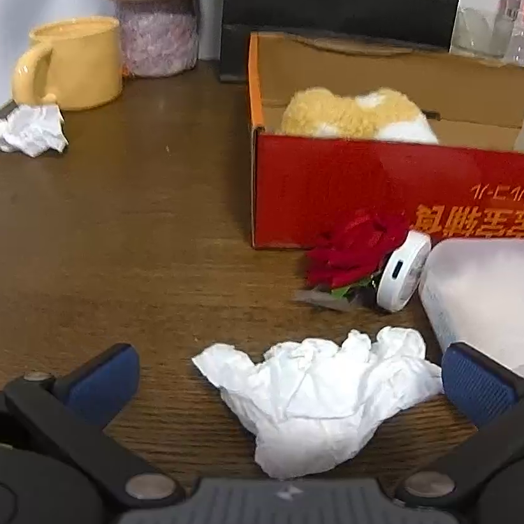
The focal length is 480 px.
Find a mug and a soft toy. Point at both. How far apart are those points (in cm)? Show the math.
Mug: at (72, 66), depth ≈ 39.7 cm
Soft toy: at (380, 115), depth ≈ 30.7 cm
Gap across the image ≈ 27.6 cm
Depth gap = 39.7 - 30.7 = 9.0 cm
Straight-line distance = √(gap across the image² + depth gap²) = √(27.6² + 9.0²) = 29.0 cm
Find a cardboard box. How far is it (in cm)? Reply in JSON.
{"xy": [465, 187], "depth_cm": 24.7}
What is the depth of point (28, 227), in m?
0.267
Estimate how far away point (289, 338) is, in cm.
21.4
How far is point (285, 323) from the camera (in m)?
0.222
